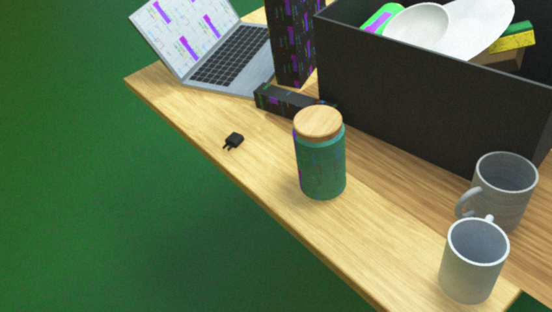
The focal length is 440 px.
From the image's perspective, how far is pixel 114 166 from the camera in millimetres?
1940

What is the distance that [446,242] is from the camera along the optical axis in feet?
1.838

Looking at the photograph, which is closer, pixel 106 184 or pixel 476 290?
pixel 476 290

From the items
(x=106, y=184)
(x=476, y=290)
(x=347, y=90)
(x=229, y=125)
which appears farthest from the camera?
(x=106, y=184)

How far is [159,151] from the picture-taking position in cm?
196.7

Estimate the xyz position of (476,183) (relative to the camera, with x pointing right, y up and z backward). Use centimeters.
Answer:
(29.1, -4.0, -63.1)

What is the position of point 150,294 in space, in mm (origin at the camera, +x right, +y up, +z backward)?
(-420, -466, -1462)

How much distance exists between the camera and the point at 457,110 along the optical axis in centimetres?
66.8

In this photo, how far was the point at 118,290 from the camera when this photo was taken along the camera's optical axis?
1.491 m

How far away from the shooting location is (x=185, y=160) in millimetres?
1902

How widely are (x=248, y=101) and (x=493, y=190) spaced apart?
54.9 cm

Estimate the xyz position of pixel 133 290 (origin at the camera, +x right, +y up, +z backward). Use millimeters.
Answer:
(-486, -458, -1483)

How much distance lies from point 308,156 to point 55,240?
1391mm

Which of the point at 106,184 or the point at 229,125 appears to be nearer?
the point at 229,125

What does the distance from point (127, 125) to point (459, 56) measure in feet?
5.748

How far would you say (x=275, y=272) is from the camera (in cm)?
145.8

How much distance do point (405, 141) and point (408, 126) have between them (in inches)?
1.47

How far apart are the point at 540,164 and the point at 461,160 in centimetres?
14.3

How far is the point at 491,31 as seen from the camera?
712 millimetres

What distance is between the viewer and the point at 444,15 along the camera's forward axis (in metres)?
0.742

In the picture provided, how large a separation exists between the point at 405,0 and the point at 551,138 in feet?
1.439

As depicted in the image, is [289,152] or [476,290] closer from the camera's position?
[476,290]

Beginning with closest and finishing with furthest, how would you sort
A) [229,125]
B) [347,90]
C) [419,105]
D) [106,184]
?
[419,105] → [347,90] → [229,125] → [106,184]
